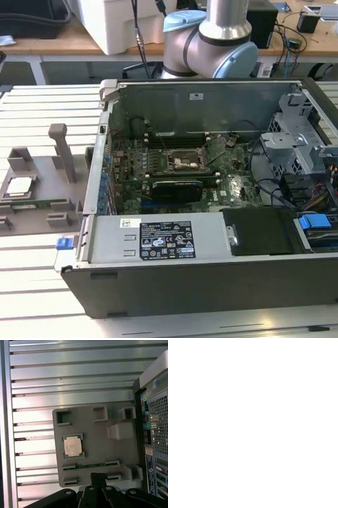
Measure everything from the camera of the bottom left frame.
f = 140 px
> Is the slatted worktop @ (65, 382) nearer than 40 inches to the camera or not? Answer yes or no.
Yes
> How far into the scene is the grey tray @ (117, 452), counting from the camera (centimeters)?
36.1 centimeters
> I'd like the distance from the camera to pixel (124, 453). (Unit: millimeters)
360 millimeters
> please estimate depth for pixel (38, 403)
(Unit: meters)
0.376 meters
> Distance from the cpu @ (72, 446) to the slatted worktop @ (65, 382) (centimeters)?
17.3 centimeters
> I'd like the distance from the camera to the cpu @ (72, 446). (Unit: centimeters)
34.8 centimeters
